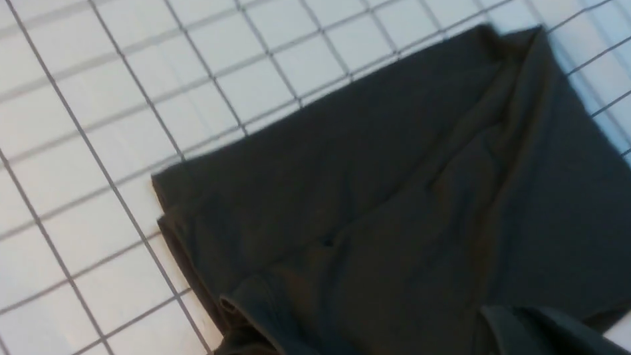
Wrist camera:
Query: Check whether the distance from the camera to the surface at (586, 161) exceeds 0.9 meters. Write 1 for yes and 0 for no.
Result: 0
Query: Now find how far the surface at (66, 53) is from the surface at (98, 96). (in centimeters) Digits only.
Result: 3.4
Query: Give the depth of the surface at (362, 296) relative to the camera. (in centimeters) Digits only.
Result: 35.9
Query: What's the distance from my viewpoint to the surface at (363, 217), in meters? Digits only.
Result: 0.392
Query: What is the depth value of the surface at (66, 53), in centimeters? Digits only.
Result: 38.5
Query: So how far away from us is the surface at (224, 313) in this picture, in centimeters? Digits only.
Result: 35.5
